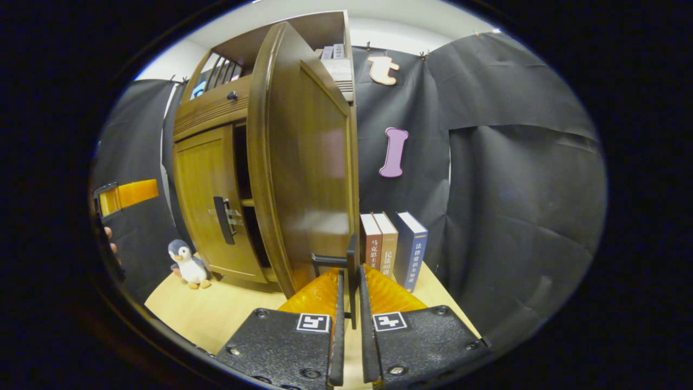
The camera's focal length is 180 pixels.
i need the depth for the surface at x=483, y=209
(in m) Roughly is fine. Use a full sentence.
In camera coordinates, the surface at x=483, y=209 has a depth of 0.65 m.

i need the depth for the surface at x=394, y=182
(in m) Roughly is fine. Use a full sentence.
In camera coordinates, the surface at x=394, y=182 has a depth of 1.04 m.

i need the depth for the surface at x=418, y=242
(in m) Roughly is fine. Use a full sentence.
In camera coordinates, the surface at x=418, y=242 has a depth of 0.43 m.

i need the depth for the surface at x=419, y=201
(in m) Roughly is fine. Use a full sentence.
In camera coordinates, the surface at x=419, y=201 has a depth of 1.08 m.

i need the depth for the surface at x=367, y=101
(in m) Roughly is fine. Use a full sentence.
In camera coordinates, the surface at x=367, y=101 has a depth of 0.88 m.

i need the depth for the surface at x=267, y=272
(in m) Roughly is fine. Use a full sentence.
In camera coordinates, the surface at x=267, y=272 has a depth of 0.46 m.

